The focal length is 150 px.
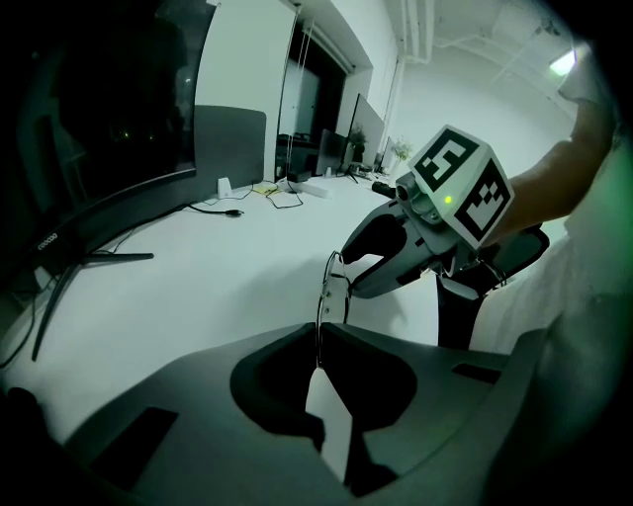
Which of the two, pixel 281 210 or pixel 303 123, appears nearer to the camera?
pixel 281 210

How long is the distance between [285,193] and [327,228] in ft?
0.838

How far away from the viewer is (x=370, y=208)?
52.8cm

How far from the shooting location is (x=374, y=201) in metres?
0.613

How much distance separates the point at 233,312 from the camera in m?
0.163

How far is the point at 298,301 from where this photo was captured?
7.57 inches

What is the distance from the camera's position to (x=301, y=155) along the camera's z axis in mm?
1097

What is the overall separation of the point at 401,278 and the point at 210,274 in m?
0.252

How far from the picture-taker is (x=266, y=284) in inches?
8.04

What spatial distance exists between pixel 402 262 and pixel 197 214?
16.96 inches

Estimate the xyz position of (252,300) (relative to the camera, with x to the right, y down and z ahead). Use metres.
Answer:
(-0.085, 0.063, 0.181)

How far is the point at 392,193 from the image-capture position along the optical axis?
2.326ft

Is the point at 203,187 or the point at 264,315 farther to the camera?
the point at 203,187

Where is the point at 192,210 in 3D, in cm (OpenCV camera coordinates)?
(-33.0, -10.9, 31.7)

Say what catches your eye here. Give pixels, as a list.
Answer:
- ceiling light (564, 61)

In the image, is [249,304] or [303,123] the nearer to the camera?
[249,304]

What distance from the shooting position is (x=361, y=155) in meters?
0.887

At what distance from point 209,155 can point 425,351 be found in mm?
513
